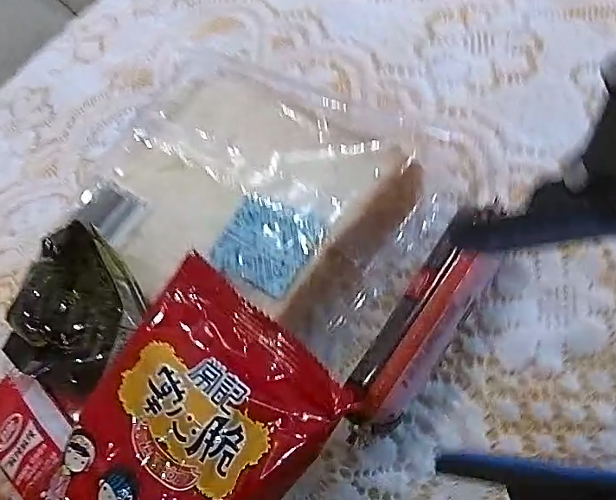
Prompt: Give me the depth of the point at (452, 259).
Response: About 8.4 inches from the camera.

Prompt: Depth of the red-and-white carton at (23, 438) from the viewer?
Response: Close to 9.7 inches.

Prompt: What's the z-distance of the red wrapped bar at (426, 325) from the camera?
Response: Maybe 8.1 inches.

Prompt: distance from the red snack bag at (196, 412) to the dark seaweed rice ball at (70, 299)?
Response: It comes to 3.6 inches.

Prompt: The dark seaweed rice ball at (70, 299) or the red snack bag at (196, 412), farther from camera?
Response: I think the dark seaweed rice ball.

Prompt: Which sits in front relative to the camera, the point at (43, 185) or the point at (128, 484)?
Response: That's the point at (128, 484).

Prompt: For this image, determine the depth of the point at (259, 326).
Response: Looks like 7.9 inches.

